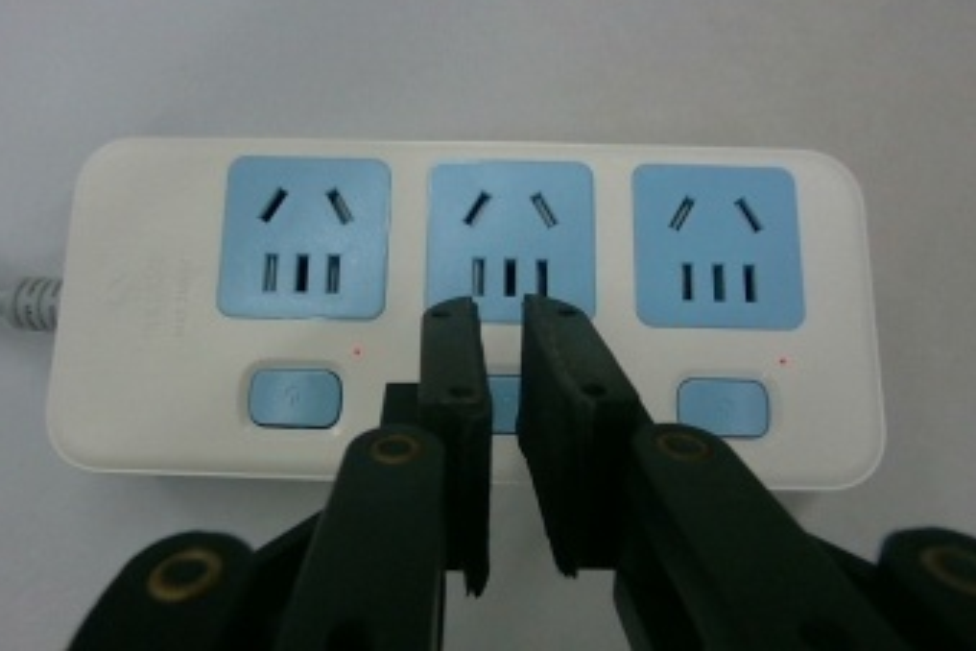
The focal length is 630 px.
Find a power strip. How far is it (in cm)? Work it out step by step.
Pixel: (269, 252)
Edge pixels: (60, 303), (872, 321)
Span in the image = sqrt((872 - 60)^2 + (321 - 303)^2) = 812 px
Physical span: about 16.9 cm
Depth = focal length * physical span / span in the image = 630 * 16.9 / 812 = 13.1 cm
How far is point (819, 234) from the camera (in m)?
0.131
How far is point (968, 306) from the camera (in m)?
0.158
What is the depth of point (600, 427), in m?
0.072
